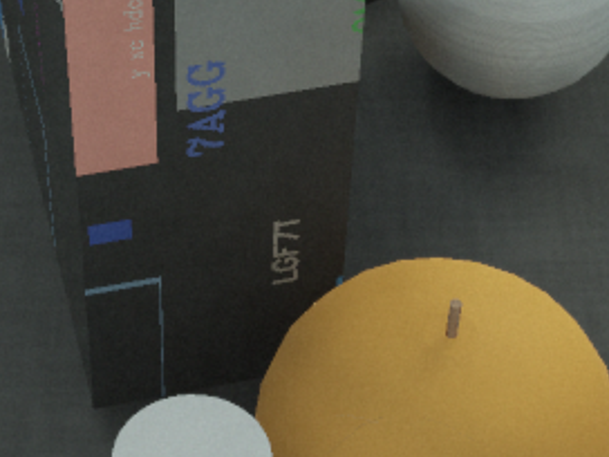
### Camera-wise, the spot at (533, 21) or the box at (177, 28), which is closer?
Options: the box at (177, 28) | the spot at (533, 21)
the box at (177, 28)

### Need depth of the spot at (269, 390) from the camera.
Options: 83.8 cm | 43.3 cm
43.3 cm

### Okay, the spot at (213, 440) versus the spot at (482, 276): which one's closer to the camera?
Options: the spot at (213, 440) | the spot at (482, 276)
the spot at (213, 440)

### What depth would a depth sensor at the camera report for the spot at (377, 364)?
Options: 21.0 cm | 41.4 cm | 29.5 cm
41.4 cm

